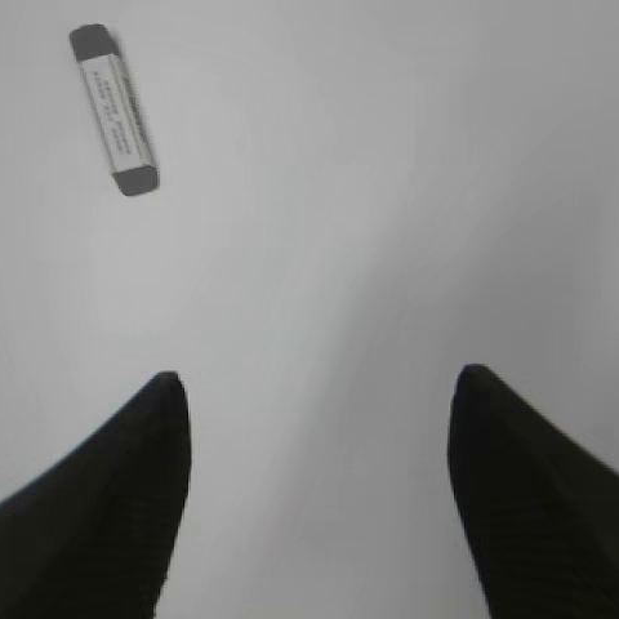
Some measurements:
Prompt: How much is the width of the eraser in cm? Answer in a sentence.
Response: For the eraser, the width is 1.6 centimetres.

